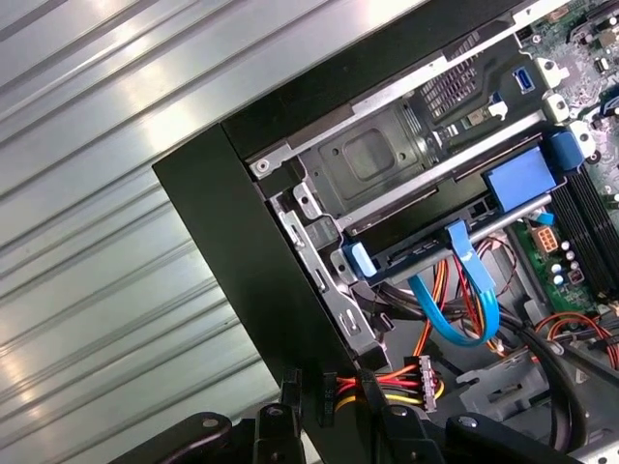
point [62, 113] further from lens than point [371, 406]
yes

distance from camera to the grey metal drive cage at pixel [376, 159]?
32.7 cm

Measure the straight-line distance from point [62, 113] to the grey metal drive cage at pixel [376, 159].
28.1 cm

